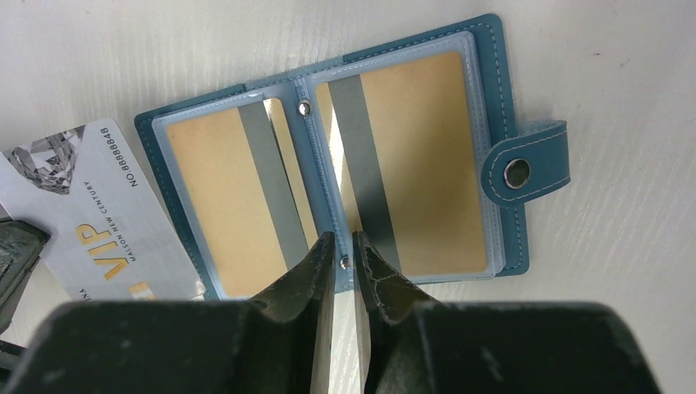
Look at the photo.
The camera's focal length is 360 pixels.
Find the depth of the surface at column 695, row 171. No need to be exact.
13 centimeters
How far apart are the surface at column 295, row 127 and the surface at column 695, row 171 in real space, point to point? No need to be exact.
15 centimeters
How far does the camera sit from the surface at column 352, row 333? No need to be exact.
18 centimeters
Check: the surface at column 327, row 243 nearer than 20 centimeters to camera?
yes
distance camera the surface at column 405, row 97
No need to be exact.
13 centimeters
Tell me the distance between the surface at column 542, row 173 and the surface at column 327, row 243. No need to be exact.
7 centimeters
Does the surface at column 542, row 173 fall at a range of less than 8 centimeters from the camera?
no
